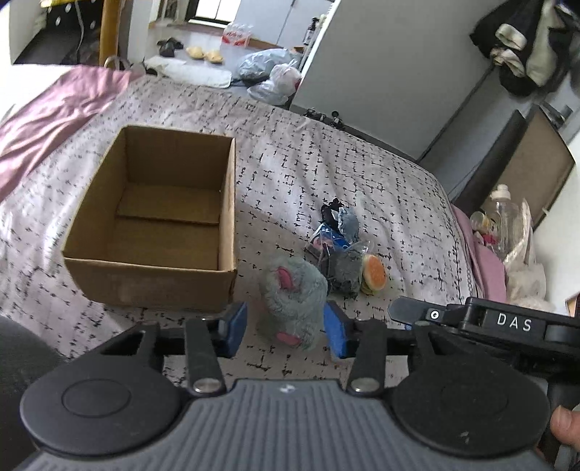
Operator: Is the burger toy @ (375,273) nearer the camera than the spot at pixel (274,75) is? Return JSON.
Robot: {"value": true}
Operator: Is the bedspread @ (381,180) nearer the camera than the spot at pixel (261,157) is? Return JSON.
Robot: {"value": false}
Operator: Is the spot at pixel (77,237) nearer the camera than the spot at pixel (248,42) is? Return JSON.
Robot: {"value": true}
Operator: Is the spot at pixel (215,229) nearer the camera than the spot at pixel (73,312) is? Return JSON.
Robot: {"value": false}
